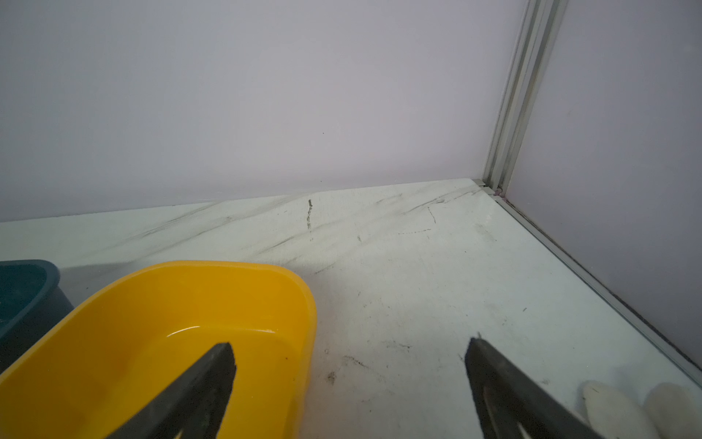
Can you tell how far pixel (356,131) is from the camera in centimetres? Just the number. -> 39.6
Can you tell how far pixel (468,291) is from the camera in centimetres? Just the number. -> 24.1
Can you tell how far pixel (214,255) is from the camera in centimetres? Just the number. -> 29.7
Can you tell how far pixel (519,397) is from the camera in centimetres? Just the number. -> 6.7
